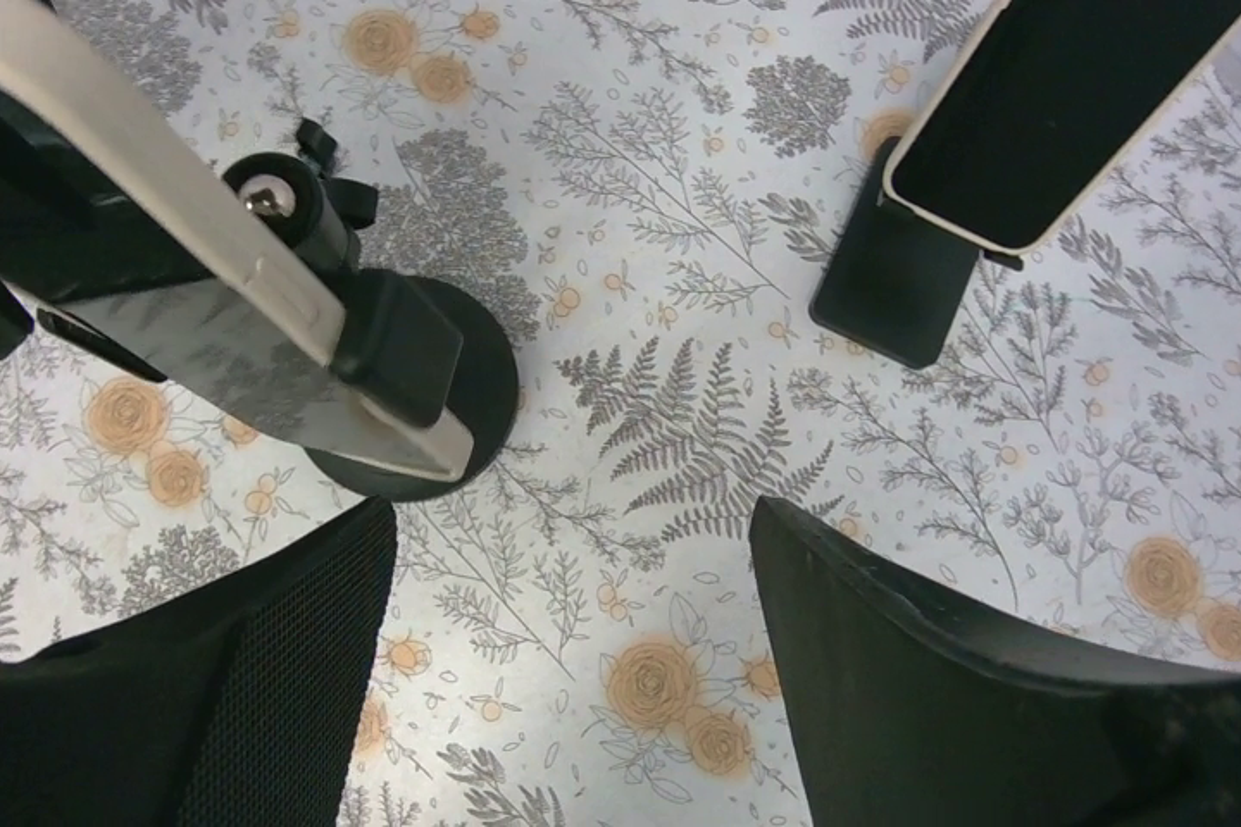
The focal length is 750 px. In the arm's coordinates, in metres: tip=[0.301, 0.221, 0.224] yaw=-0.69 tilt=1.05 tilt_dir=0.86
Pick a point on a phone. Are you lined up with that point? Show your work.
Phone: at (1072, 69)
Spot straight below the gripper: (565, 539)
Gap right in the image ~ 0.190 m
Gap up in the image ~ 0.171 m
Image right, in the arm's axes = (cos(yaw), sin(yaw)) = (cos(-0.69), sin(-0.69)) = (0.771, -0.637)
Image up, in the arm's axes = (-sin(yaw), cos(yaw)) = (0.637, 0.771)
Move = gap right * image right + gap up * image up = 0.190 * (0.771, -0.637) + 0.171 * (0.637, 0.771) = (0.255, 0.011) m
New position = tip + move = (0.301, 0.221) + (0.255, 0.011) = (0.556, 0.232) m
Length of the move = sqrt(0.255**2 + 0.011**2) = 0.255 m
Lined up (within 0.02 m)? 0.255 >= 0.02, so no
